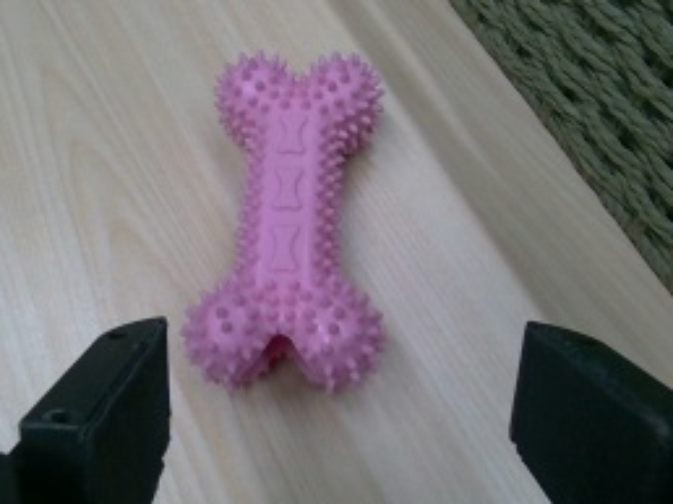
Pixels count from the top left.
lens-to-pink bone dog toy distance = 16.2 cm
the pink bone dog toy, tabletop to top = 3.0 cm
